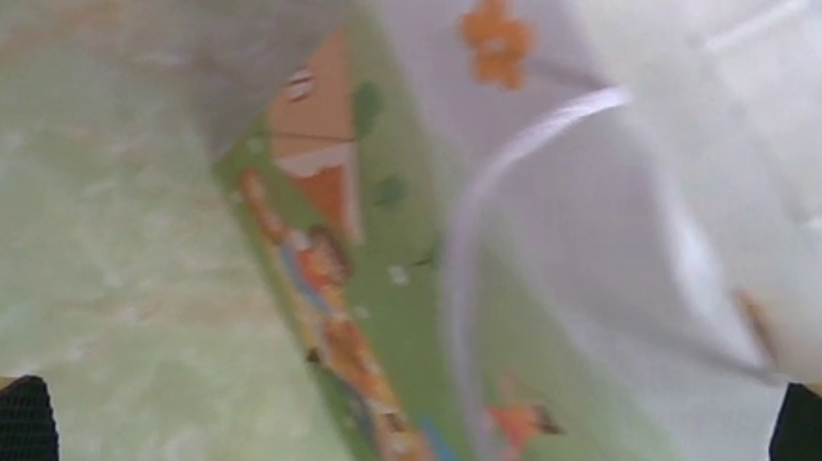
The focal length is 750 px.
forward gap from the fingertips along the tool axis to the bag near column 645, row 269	7.4 cm
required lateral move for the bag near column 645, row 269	Right
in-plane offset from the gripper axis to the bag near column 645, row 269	Right 5.6 cm, down 4.4 cm
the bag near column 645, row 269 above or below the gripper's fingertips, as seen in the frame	Above
